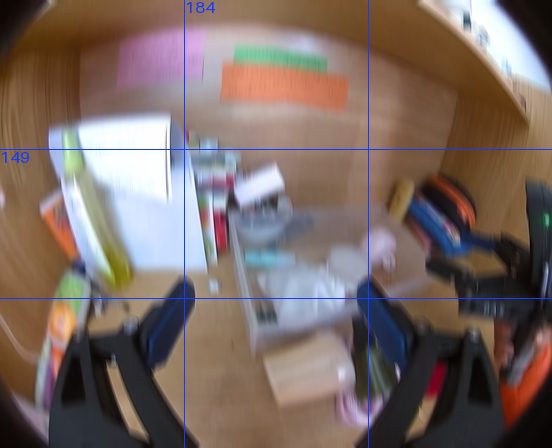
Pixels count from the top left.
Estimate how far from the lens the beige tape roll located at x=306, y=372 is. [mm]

About 137 millimetres

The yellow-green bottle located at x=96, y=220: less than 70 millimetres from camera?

No

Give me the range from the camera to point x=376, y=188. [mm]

About 428 millimetres

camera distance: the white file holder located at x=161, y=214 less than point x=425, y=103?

Yes

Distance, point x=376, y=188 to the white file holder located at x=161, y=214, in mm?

About 416 millimetres

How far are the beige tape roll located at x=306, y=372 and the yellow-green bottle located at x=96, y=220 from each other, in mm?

About 264 millimetres

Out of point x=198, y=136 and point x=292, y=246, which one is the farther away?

Point x=292, y=246

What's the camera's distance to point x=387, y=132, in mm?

About 352 millimetres

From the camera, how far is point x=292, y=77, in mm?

About 272 millimetres

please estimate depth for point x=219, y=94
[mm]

About 271 millimetres

